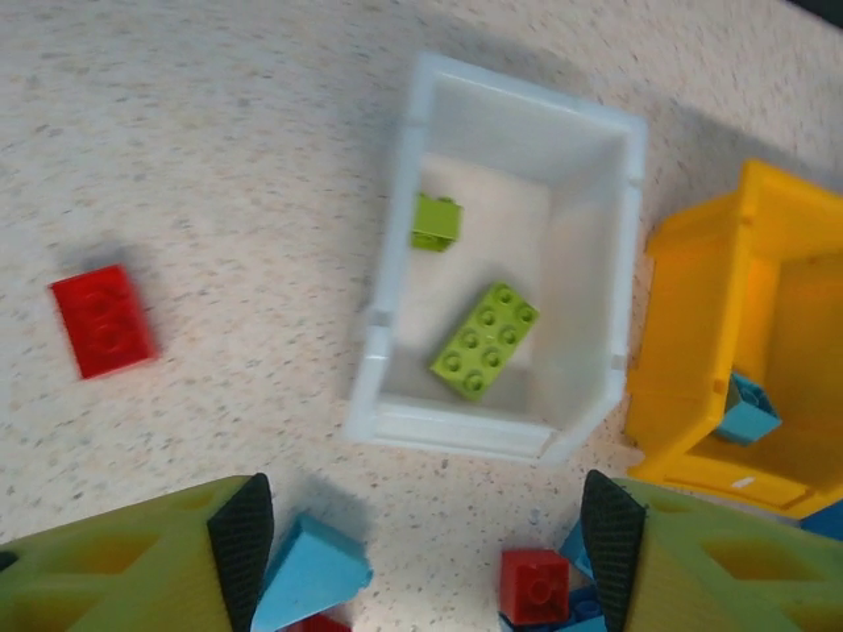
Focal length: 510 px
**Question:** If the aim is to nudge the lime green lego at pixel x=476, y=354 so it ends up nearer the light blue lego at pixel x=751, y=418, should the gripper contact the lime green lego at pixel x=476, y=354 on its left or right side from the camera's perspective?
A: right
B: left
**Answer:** B

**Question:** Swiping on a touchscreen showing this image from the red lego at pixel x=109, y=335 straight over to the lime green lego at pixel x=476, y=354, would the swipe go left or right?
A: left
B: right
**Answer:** B

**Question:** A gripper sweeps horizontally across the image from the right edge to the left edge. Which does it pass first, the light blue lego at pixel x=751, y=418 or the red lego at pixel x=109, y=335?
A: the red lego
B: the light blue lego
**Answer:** B

